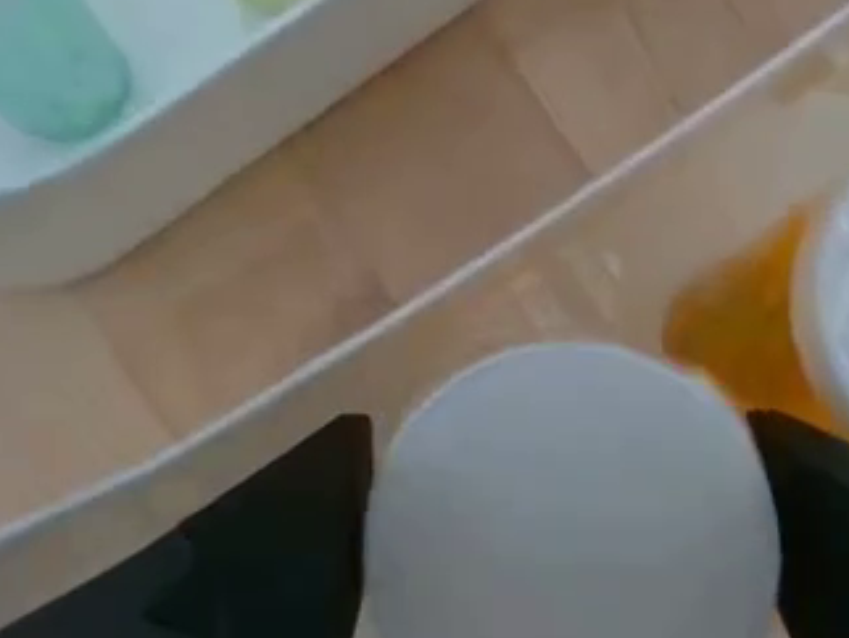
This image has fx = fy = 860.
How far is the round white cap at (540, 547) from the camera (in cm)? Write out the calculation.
Actual size ≈ 4.3 cm
Opposite edges: (367, 547), (779, 547)
Apparent size = 779 − 367 = 412 px
Depth = focal length × actual size ÷ apparent size = 860 × 4.3 ÷ 412 = 9.0 cm
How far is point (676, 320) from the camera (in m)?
0.167
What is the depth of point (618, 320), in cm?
16.7
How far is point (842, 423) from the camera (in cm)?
10.2
